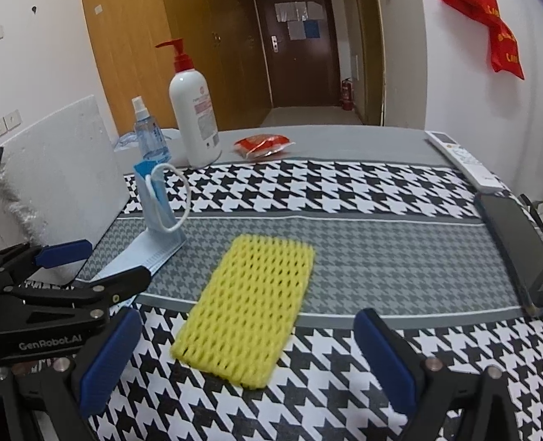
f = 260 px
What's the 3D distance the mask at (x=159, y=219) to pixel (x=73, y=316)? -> 11.9 centimeters
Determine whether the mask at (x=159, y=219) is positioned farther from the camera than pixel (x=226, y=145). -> No
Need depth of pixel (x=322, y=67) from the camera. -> 315.3 centimeters
